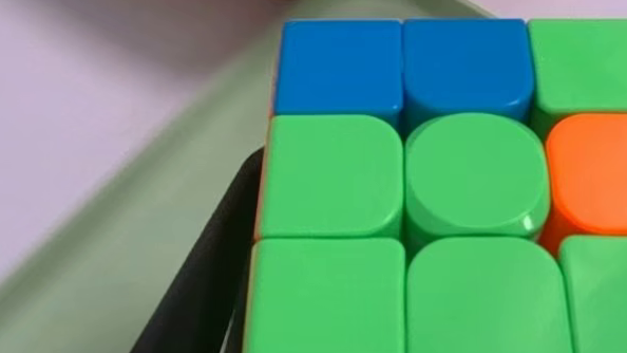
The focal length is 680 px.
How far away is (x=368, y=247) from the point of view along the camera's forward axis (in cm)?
8.6

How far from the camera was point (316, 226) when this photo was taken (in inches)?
3.51

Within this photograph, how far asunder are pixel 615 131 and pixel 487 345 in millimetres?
38

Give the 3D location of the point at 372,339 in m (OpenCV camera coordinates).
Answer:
(0.007, 0.019, 0.080)

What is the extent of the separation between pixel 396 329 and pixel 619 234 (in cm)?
3.2

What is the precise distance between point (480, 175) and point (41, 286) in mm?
181

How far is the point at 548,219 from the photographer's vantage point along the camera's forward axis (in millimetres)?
90

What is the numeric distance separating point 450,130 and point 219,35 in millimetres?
198

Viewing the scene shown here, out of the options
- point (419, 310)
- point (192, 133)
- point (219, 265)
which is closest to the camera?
point (419, 310)

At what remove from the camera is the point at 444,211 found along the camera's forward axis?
88 millimetres

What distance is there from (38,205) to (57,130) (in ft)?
0.101

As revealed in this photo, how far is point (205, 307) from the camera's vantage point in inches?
3.78

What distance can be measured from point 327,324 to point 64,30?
0.785ft

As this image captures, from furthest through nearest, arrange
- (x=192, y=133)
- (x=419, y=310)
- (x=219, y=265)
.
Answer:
(x=192, y=133)
(x=219, y=265)
(x=419, y=310)

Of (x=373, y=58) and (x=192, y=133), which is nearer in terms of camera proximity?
(x=373, y=58)

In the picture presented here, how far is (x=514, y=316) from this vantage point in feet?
0.258

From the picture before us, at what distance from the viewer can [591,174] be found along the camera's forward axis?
0.089 meters

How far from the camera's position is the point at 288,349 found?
81 millimetres

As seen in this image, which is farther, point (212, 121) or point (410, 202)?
point (212, 121)

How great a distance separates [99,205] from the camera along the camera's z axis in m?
0.238

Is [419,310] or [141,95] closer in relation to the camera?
[419,310]

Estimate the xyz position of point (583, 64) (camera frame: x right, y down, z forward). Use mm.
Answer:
(41, -17, 99)

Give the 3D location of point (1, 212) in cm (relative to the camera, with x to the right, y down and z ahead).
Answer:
(-10.6, 1.3, 24.7)
